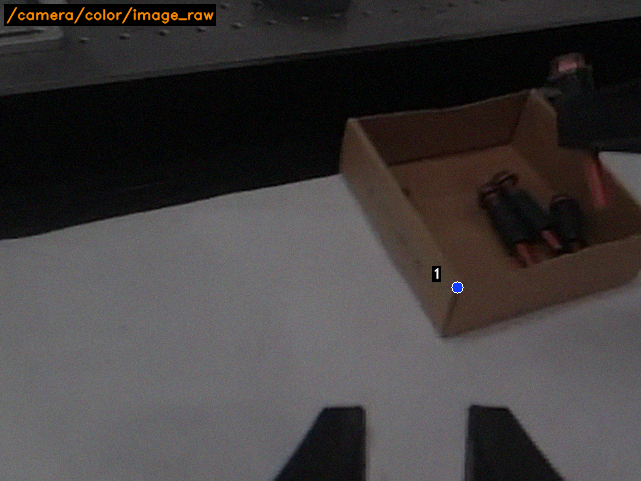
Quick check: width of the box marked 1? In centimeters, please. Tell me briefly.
Side to side, the width of the box marked 1 is about 15.6 cm.
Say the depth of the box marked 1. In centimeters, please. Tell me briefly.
From the viewpoint of this photo, the box marked 1 is 44.2 cm away.
